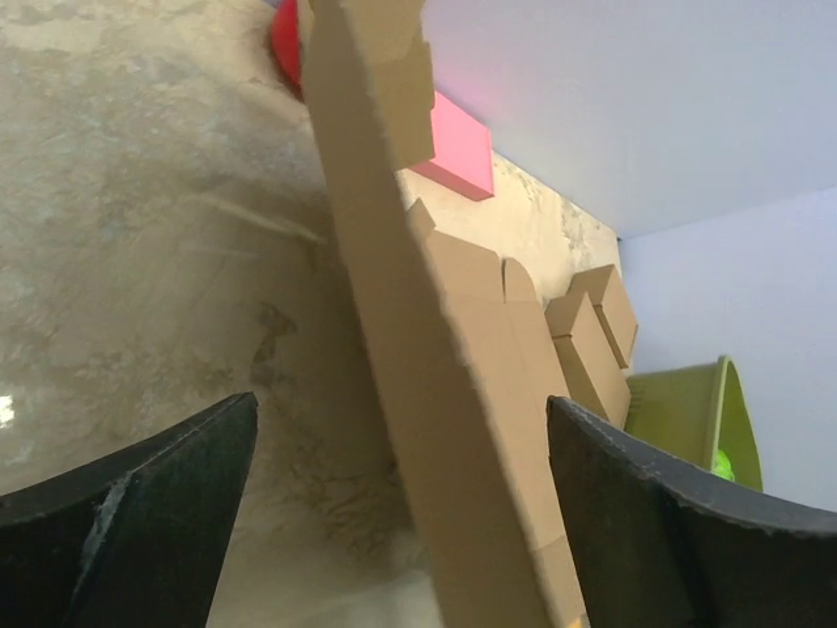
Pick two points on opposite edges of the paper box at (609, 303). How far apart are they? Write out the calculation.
True span ≈ 12.3 cm
Edge pixels: (588, 271), (634, 341)
Span in pixels = √((634 − 588)² + (341 − 271)²) = 84 px
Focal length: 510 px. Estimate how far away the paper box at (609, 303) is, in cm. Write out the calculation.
Distance = focal length × true span / span in pixels = 510 × 12.3 / 84 = 74.7 cm
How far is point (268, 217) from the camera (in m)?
0.354
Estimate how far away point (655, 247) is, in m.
0.974
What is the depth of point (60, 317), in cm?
24.8
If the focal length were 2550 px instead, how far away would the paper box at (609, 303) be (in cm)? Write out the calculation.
Distance = focal length × true span / span in pixels = 2550 × 12.3 / 84 = 373.4 cm
